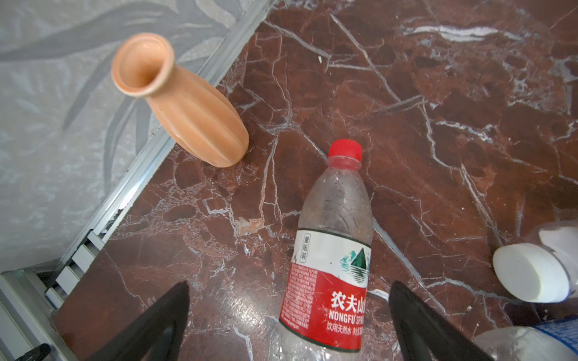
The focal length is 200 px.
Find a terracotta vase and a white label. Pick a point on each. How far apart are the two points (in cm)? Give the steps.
Terracotta vase: at (197, 115), depth ~ 14.7 cm
White label: at (336, 254), depth ~ 14.3 cm
Gap across the image ~ 13.6 cm
Depth gap = 14.7 - 14.3 = 0.4 cm
Total distance = sqrt(gap across the image**2 + depth gap**2) = sqrt(13.6**2 + 0.4**2) = 13.6 cm
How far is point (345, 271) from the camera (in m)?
0.14
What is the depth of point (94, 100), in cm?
23.5
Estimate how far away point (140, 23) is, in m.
0.23
